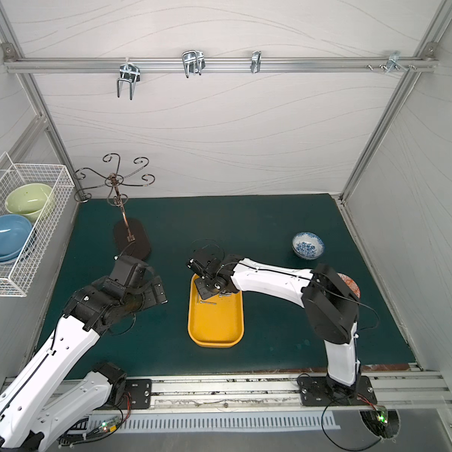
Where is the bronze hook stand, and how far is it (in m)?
(132, 239), 1.072 m
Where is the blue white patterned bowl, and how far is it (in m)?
(308, 246), 1.059 m
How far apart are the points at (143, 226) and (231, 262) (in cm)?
54.2
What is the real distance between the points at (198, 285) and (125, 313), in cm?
28.2
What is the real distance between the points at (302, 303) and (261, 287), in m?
0.112
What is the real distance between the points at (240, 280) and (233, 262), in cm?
5.6
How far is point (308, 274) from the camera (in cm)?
54.0
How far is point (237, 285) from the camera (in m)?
0.636
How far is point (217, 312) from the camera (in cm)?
91.1
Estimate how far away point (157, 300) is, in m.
0.674
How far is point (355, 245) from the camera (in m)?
1.084
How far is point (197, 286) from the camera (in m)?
0.818
